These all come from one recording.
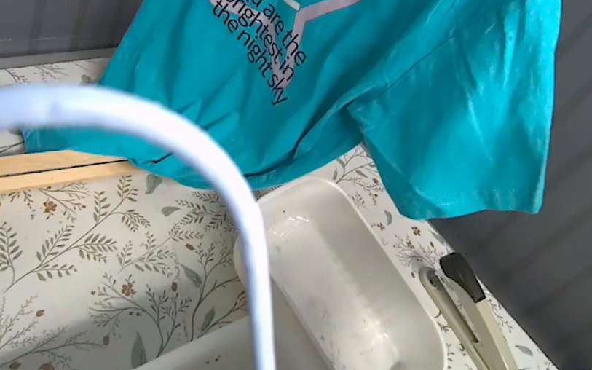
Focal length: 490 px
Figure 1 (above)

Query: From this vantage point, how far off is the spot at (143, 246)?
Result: 52.1 centimetres
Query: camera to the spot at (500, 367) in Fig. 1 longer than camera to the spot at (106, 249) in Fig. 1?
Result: yes
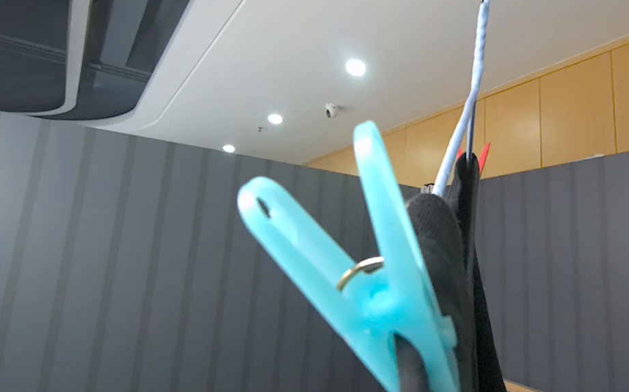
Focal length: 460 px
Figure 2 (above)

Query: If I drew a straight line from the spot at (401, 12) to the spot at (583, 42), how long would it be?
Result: 106.3 centimetres
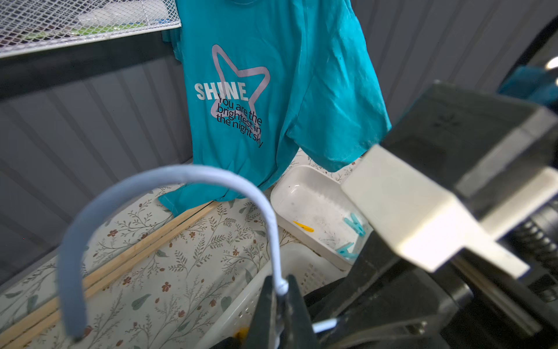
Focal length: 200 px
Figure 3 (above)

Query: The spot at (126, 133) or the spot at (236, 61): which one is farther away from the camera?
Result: the spot at (126, 133)
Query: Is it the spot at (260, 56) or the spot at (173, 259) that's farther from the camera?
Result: the spot at (173, 259)
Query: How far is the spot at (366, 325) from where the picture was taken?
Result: 10.9 centimetres
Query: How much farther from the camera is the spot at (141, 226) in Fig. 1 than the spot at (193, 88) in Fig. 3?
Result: 9.2 centimetres
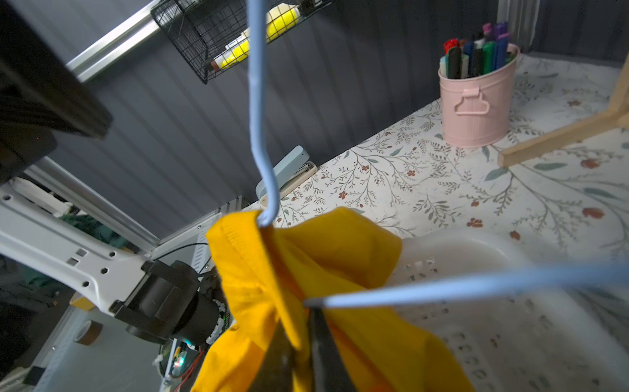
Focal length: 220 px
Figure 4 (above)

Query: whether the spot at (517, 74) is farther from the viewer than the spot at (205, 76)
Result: yes
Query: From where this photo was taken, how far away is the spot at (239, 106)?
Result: 47.5 centimetres
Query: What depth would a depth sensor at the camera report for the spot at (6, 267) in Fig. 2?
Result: 76.2 centimetres
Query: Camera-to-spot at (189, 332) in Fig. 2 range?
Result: 84.4 centimetres
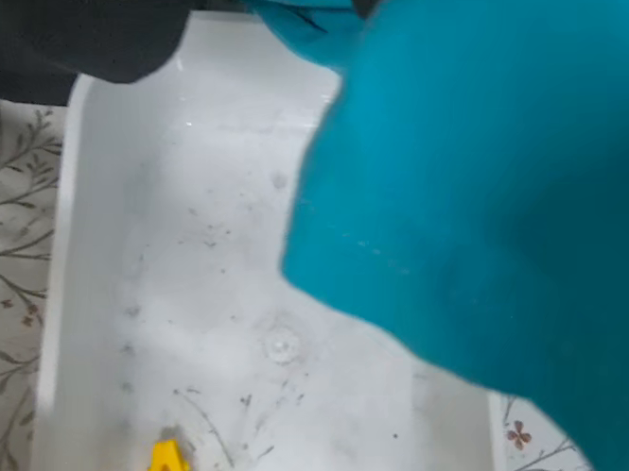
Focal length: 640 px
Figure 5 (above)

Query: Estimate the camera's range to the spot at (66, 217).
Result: 25.0 centimetres
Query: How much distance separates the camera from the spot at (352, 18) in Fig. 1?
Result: 44.0 centimetres
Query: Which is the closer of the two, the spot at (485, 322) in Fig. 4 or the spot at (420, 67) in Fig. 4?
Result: the spot at (485, 322) in Fig. 4
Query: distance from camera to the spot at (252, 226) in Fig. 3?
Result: 48.2 centimetres
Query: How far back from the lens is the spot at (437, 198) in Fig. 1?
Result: 38.7 centimetres
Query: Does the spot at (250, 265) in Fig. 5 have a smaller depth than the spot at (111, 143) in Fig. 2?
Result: yes
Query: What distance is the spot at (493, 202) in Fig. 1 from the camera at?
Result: 39.0 centimetres
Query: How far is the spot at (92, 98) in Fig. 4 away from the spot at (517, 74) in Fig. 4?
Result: 62.3 centimetres
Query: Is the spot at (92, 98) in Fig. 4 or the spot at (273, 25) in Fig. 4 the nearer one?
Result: the spot at (92, 98) in Fig. 4
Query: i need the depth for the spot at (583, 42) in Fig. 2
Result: 231.6 centimetres
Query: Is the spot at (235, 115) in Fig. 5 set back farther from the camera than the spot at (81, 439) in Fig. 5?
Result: yes
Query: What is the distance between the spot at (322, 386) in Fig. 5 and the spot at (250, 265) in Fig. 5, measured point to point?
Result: 6.5 centimetres
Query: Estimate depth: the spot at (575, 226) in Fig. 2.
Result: 72.3 centimetres
